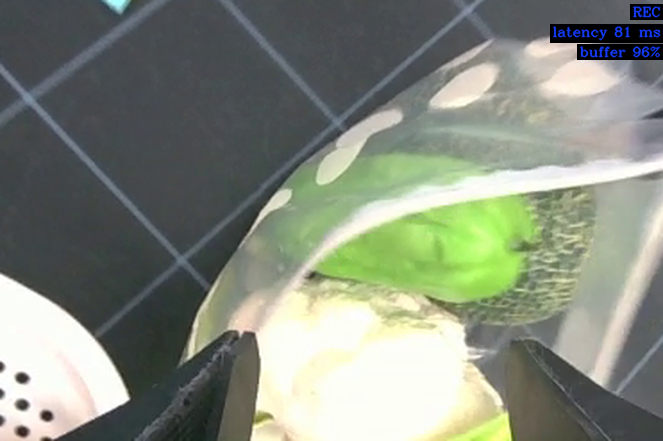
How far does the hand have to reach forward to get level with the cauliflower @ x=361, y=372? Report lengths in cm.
5.0 cm
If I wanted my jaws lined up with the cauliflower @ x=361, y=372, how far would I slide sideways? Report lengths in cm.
Left 0.9 cm
